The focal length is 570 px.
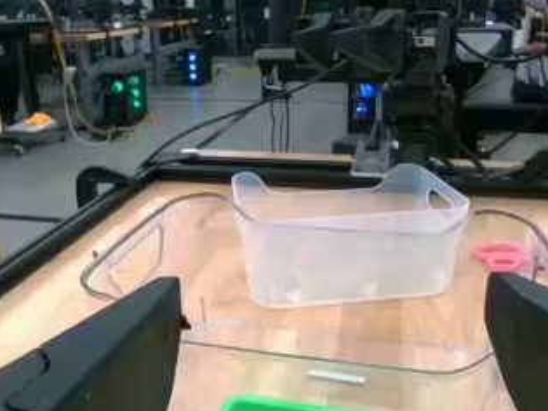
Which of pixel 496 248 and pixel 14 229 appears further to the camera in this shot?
pixel 14 229

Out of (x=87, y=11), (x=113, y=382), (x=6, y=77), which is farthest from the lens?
(x=87, y=11)

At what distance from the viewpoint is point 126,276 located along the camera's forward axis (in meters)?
0.538

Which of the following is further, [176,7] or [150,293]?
[176,7]

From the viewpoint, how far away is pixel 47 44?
4.731 m

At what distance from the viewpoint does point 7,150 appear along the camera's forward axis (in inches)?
177.93

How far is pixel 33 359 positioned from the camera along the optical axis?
0.236ft

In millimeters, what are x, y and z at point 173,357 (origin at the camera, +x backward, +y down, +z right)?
(-100, 27, -18)

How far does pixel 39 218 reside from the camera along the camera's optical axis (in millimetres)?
3097

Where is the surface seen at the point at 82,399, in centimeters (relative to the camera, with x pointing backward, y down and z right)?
(-6.7, 2.3, -2.3)

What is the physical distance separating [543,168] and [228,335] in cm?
49.0

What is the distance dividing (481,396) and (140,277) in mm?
315

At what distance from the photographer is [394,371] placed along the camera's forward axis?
1.281 feet

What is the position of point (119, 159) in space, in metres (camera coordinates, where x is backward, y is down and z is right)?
(-4.219, -0.347, -1.161)

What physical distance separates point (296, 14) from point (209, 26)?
4.577 meters

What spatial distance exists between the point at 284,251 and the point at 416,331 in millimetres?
119

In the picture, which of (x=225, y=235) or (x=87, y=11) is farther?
(x=87, y=11)

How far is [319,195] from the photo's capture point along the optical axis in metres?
0.663

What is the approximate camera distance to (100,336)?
79 millimetres

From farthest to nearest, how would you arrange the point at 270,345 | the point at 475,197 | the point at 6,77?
the point at 6,77
the point at 475,197
the point at 270,345

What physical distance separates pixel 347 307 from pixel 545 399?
0.390 m

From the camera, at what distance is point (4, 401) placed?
0.061 metres

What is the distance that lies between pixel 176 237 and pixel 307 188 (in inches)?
8.57
